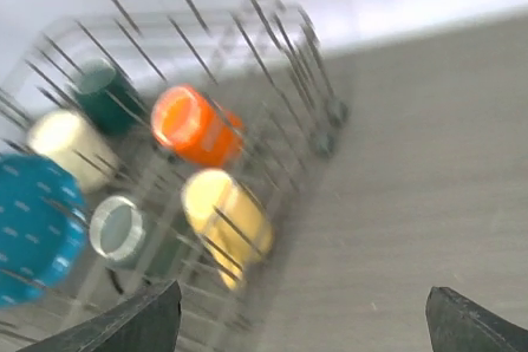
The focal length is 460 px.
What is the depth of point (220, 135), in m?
0.599
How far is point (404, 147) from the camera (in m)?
0.585
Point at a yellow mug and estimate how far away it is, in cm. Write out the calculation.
Location: (239, 239)
Edge pixels: (199, 171), (253, 262)
Span in pixels = √((253 − 199)² + (262 − 171)²) = 106 px
True span ≈ 11.9 cm
Distance from the camera = focal length × true span ÷ span in pixels = 460 × 11.9 ÷ 106 = 51.6 cm
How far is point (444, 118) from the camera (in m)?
0.582
